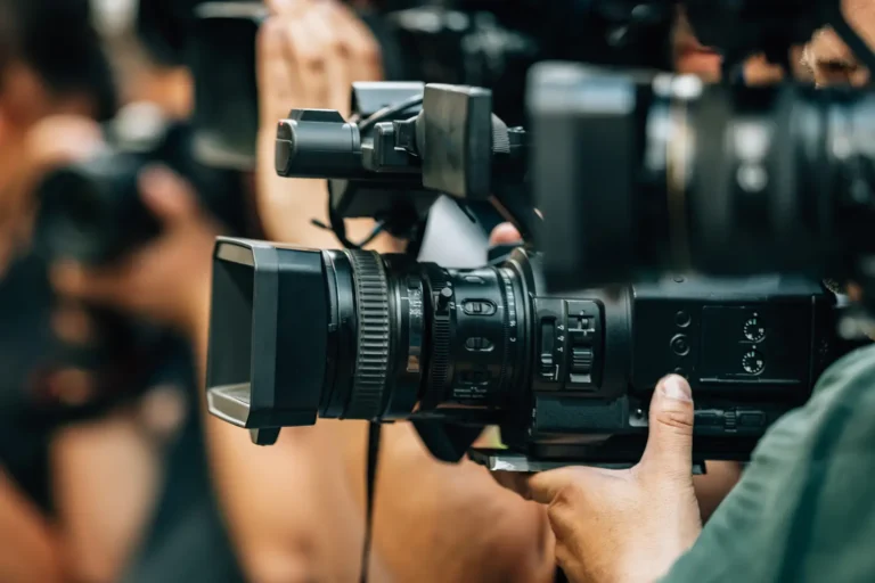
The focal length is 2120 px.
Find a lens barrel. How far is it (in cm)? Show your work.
Location: (358, 336)
Edges: (210, 334), (524, 343)
Apparent span = √((524 - 210)² + (343 - 334)²) = 314 px
Real span ≈ 16.2 cm
Distance from the camera = focal length · real span / apparent span = 2120 · 16.2 / 314 = 109.4 cm
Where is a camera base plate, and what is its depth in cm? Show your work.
Location: (539, 464)
Edges: (468, 457), (703, 470)
Apparent span = √((703 - 468)² + (470 - 457)²) = 235 px
Real span ≈ 12.3 cm
Distance from the camera = focal length · real span / apparent span = 2120 · 12.3 / 235 = 111.0 cm
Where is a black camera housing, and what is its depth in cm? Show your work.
Location: (504, 353)
Edges: (212, 335), (823, 367)
Apparent span = √((823 - 212)² + (367 - 335)²) = 612 px
Real span ≈ 31.5 cm
Distance from the camera = focal length · real span / apparent span = 2120 · 31.5 / 612 = 109.1 cm
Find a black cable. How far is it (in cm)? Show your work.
Location: (389, 113)
Edges: (359, 128), (422, 97)
Apparent span = √((422 - 359)² + (128 - 97)²) = 70 px
Real span ≈ 3.6 cm
Distance from the camera = focal length · real span / apparent span = 2120 · 3.6 / 70 = 109.0 cm
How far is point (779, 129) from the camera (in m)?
0.918
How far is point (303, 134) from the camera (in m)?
1.073
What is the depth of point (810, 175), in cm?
91.6
